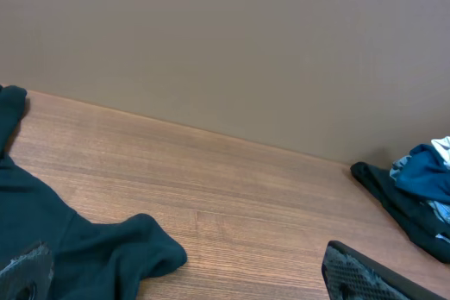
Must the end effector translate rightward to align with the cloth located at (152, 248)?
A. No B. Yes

A

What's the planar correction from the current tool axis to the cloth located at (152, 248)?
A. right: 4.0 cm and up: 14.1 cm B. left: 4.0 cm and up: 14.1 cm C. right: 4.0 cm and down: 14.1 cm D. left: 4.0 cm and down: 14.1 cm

D

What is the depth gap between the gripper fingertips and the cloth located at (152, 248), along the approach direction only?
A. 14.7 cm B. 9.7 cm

A

